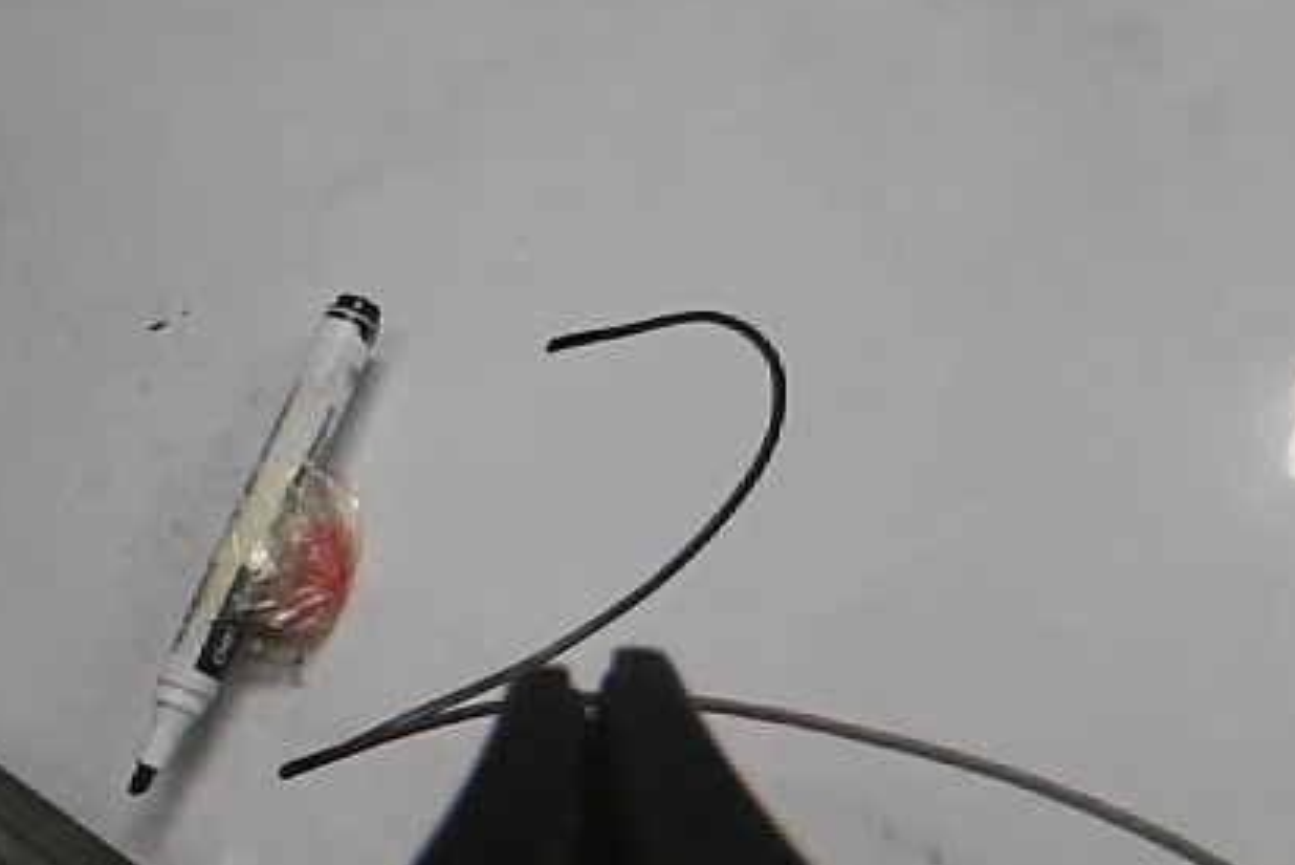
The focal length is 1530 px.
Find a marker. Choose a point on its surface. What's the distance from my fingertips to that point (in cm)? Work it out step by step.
Where the fingertips would meet: at (606, 772), depth ~ 11.7 cm
Marker: at (344, 347), depth ~ 41.3 cm
Ahead = object depth - fingertip depth = 41.3 - 11.7 = 29.6 cm
Right of the fingertips ~ -6.9 cm
Down from the fingertips ~ -3.4 cm
Total distance = sqrt(ahead**2 + right**2 + down**2) = sqrt(29.6**2 + (-6.9)**2 + (-3.4)**2) = 30.6 cm
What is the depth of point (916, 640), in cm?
33.4
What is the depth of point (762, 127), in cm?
42.0
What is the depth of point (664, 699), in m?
0.106
